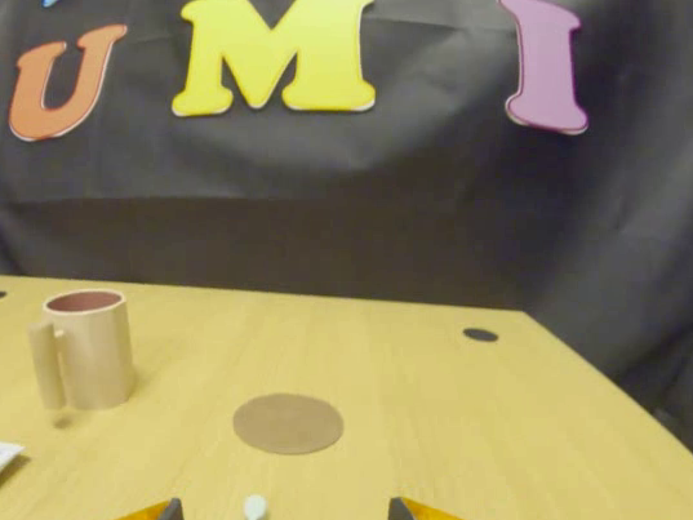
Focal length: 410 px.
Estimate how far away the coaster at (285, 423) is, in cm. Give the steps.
True span ≈ 9.2 cm
Edges: (234, 423), (342, 423)
Apparent span = 342 − 234 = 108 px
Depth = focal length × true span ÷ apparent span = 410 × 9.2 ÷ 108 = 34.9 cm
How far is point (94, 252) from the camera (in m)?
0.779
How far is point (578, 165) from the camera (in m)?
0.524
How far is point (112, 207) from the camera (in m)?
0.733
